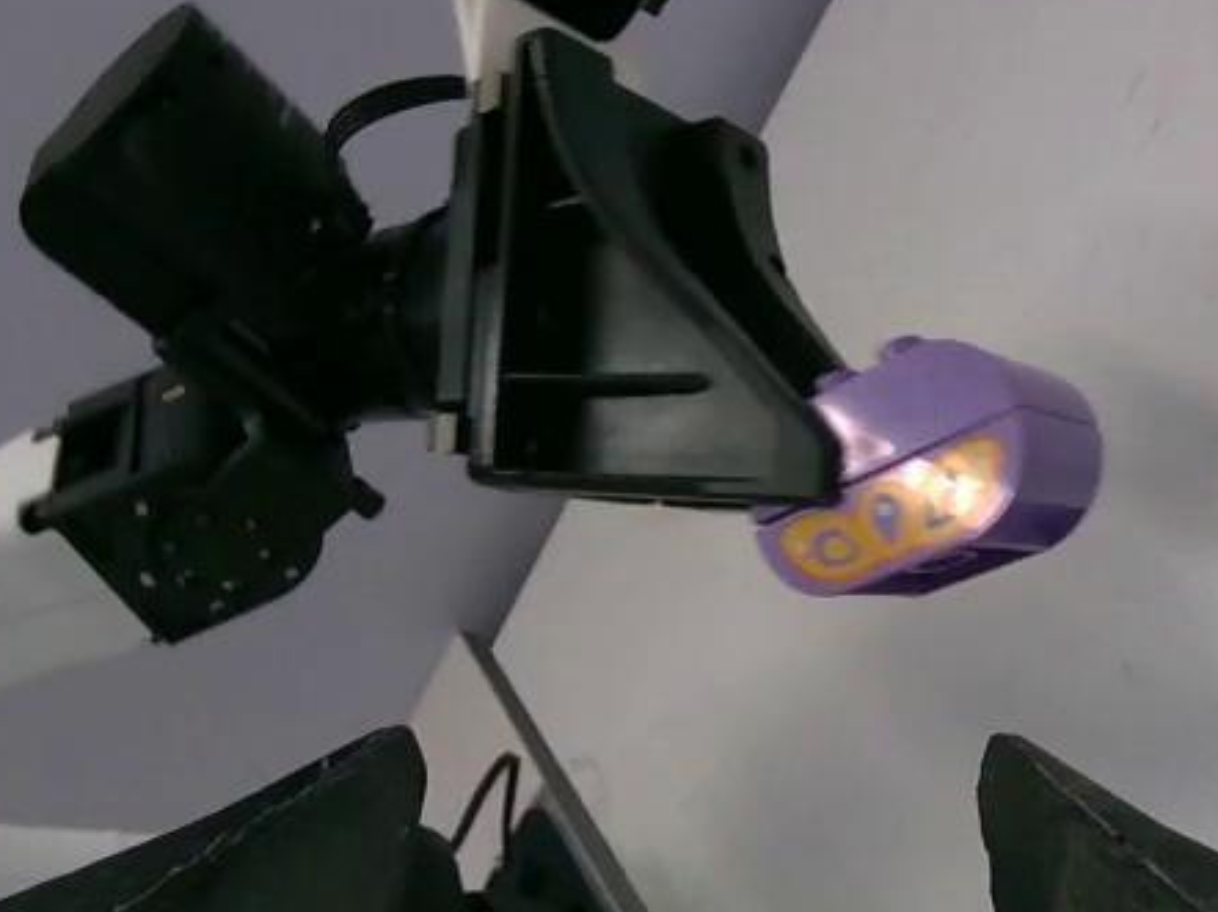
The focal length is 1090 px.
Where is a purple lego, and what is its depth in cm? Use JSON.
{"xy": [974, 458], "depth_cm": 19.3}
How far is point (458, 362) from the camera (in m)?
0.245
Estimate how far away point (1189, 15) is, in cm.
44.6
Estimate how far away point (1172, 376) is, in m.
0.406
